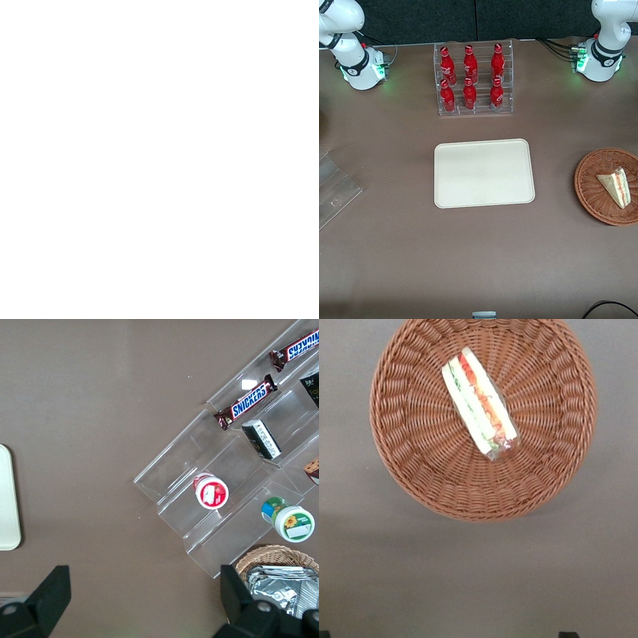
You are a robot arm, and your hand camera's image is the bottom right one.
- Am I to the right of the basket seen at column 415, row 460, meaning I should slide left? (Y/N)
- Y
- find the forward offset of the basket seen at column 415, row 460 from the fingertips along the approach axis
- approximately 16.0 inches
